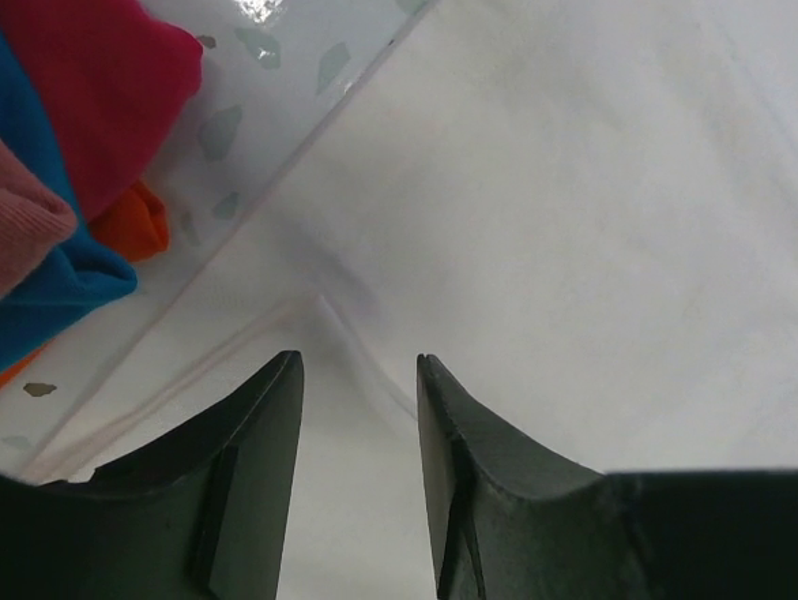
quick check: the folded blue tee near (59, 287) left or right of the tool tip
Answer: left
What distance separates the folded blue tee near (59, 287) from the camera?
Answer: 4 inches
